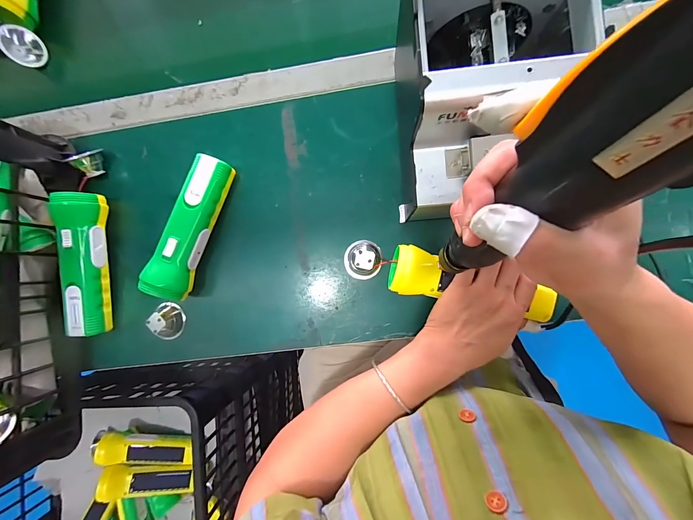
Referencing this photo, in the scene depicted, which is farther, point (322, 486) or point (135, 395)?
point (135, 395)

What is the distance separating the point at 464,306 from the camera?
281mm

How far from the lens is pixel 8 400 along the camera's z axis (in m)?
0.318

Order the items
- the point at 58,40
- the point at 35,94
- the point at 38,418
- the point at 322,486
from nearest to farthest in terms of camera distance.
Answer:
the point at 322,486 < the point at 38,418 < the point at 58,40 < the point at 35,94

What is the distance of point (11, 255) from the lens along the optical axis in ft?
1.036

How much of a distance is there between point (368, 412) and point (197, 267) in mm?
248

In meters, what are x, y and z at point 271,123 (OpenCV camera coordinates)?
(-0.092, -0.165, 0.367)

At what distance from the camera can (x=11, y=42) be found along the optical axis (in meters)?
0.385

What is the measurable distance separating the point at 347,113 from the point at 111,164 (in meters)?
0.307

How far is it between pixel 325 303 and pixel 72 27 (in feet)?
1.823

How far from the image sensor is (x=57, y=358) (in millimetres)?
371

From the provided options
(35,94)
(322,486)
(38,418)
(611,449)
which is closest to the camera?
(611,449)

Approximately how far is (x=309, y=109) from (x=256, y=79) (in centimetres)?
7.6

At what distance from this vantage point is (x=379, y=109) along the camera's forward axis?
0.344 meters

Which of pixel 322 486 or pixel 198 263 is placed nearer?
pixel 322 486

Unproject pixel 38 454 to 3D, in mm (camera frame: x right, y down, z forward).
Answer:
(-359, 227, 352)

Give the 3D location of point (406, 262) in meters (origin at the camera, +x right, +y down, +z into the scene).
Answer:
(0.059, 0.003, 0.296)

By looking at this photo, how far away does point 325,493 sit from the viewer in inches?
10.37

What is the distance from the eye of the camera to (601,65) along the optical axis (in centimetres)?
9.0

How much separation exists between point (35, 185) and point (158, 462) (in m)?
0.487

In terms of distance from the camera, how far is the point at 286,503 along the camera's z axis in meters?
0.246

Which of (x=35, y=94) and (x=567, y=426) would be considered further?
(x=35, y=94)

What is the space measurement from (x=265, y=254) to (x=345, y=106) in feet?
0.652
